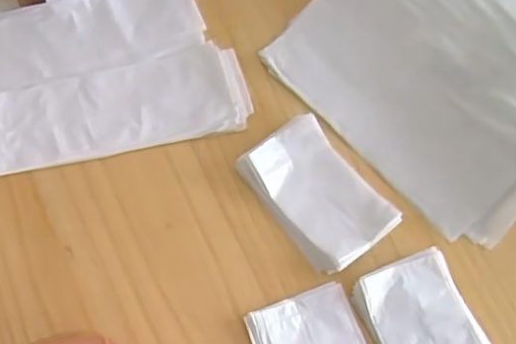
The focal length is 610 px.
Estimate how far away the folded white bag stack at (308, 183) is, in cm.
52.9
